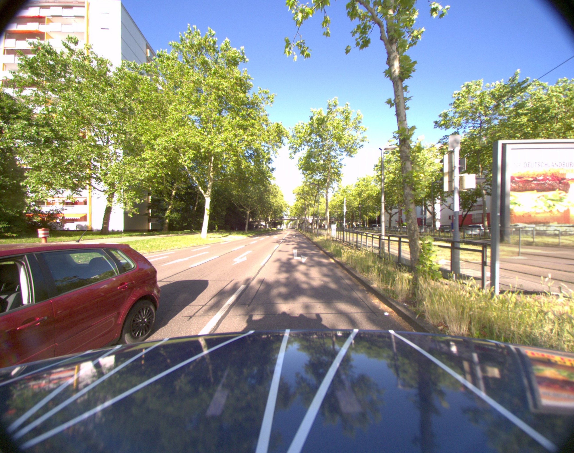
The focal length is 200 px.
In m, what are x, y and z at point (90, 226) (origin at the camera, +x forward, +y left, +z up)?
(34.12, 33.44, 0.41)

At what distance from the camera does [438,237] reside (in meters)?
19.7

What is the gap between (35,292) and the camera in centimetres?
184

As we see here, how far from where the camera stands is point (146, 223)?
134 feet

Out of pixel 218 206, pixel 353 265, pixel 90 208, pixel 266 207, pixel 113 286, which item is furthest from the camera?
pixel 266 207

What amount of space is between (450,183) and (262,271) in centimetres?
666

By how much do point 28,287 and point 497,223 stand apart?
5.86 meters

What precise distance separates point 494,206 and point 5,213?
80.0 ft

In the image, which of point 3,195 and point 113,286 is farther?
point 3,195

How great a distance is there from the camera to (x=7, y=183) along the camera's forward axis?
44.5 ft

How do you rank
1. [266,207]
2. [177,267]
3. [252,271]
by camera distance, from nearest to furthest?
[252,271] → [177,267] → [266,207]

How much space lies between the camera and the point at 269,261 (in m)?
10.0

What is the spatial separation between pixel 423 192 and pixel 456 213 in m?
2.20

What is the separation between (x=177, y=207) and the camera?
31890 mm

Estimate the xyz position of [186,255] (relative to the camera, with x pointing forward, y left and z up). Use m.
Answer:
(13.03, 6.59, -1.73)

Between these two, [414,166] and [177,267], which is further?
[177,267]

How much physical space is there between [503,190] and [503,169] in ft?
1.07

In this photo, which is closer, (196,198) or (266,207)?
(196,198)

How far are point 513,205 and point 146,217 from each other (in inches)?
1963

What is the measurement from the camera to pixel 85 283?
8.02ft

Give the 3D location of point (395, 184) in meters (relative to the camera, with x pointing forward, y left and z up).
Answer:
(29.64, -15.85, 6.50)

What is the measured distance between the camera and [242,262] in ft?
32.4

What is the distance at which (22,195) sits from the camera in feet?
47.0
